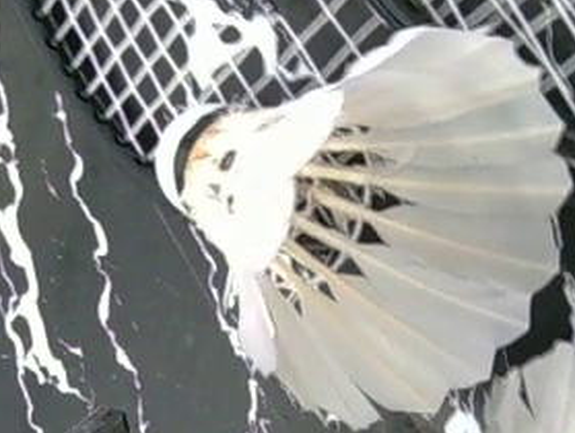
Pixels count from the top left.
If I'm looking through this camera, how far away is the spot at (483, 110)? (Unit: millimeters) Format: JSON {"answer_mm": 146}
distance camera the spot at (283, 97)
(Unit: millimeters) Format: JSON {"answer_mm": 199}
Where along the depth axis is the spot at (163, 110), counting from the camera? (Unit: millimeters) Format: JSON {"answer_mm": 220}
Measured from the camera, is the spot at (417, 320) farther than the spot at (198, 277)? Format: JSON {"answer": false}
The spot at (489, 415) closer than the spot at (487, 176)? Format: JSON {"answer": false}
